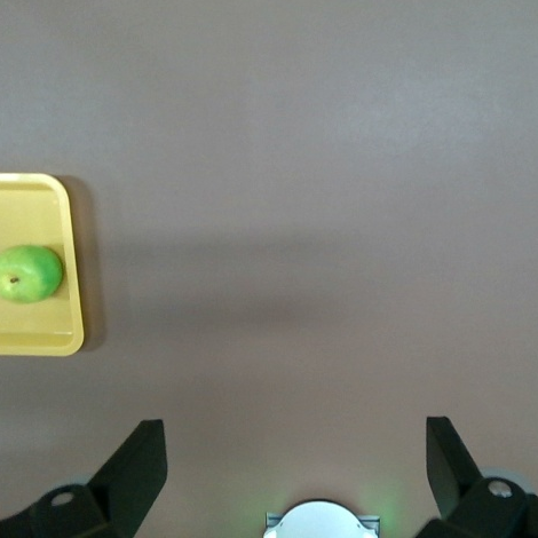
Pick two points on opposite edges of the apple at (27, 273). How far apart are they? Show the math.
Real size ~ 7.8 cm
Edge pixels: (27, 245), (27, 302)
Size in the image = 302 - 245 = 57 px
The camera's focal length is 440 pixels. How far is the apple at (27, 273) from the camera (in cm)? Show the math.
Depth = focal length * real size / size in the image = 440 * 7.8 / 57 = 60.2 cm
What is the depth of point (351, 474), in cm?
70.4
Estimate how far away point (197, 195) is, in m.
0.618
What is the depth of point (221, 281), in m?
0.644
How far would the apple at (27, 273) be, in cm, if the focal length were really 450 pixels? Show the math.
Depth = focal length * real size / size in the image = 450 * 7.8 / 57 = 61.6 cm
